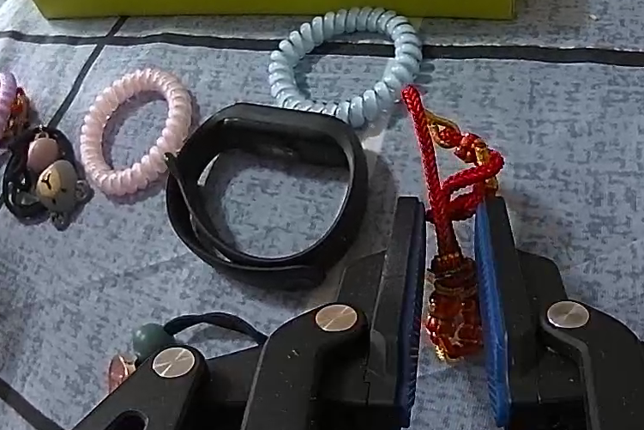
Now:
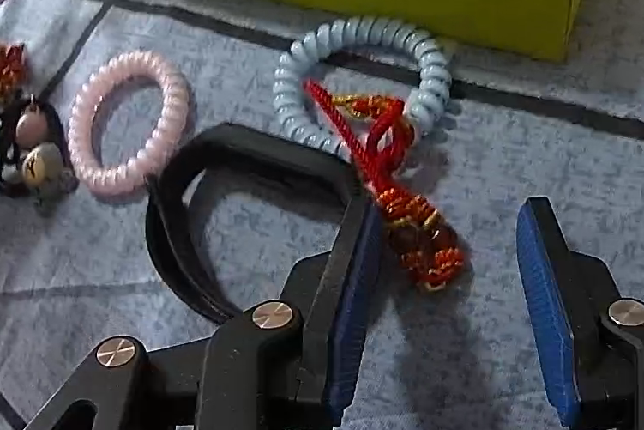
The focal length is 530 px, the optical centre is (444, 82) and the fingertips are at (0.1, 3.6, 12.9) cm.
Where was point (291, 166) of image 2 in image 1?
[294, 130]
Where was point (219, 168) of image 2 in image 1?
[228, 151]
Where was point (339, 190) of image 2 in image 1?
[340, 143]
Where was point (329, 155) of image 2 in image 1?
[327, 116]
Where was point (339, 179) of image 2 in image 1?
[338, 134]
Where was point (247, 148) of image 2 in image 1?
[253, 120]
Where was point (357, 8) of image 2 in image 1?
[330, 3]
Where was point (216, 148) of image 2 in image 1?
[225, 127]
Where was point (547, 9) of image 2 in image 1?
out of view
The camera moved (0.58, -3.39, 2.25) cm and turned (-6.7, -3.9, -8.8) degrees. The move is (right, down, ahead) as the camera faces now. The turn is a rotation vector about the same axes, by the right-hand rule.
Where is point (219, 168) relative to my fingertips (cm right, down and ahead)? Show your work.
In image 1: (228, 151)
Lens distortion: noticeable, but triangulation still works here
Corrected for the turn = (228, 151) rotated by (6.7, 3.9, 8.8) degrees = (267, 58)
Disparity in y = 58 - 168 = -110 px
Pixels from centre = 58 - 82 = -24 px
Depth = (focal length × move down - pixels from centre × move ahead) / disparity = (530 × (-3.39) - (-24) × 2.25) / (-110) = (-1796.7 - (-54)) / (-110) = -1742.7 / (-110) = 15.8 cm
Right of the camera ≈ -7.3 cm
Down from the camera ≈ 2.8 cm
Offset = (right, down, depth) - fingertips = (-7.3, 2.8, 15.8) - (0.1, 3.6, 12.9) = (-7.4, -0.8, 2.9) cm
Is that point where the fingertips would close? no
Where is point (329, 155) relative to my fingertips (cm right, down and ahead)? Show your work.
In image 1: (327, 116)
Lens distortion: small
Corrected for the turn = (327, 116) rotated by (6.7, 3.9, 8.8) degrees = (365, 39)
Disparity in y = 39 - 155 = -116 px
Pixels from centre = 39 - 82 = -43 px
Depth = (focal length × move down - pixels from centre × move ahead) / disparity = (530 × (-3.39) - (-43) × 2.25) / (-116) = (-1796.7 - (-96.75)) / (-116) = -1699.95 / (-116) = 14.7 cm
Right of the camera = (x - centre x) × depth / focal length = (329 - 444) × 14.7 / 530 = -3.2 cm
Down from the camera = (y - centre y) × depth / focal length = (155 - 82) × 14.7 / 530 = 2.0 cm
Offset = (right, down, depth) - fingertips = (-3.2, 2.0, 14.7) - (0.1, 3.6, 12.9) = (-3.3, -1.6, 1.8) cm
Is that point where the fingertips would close? no
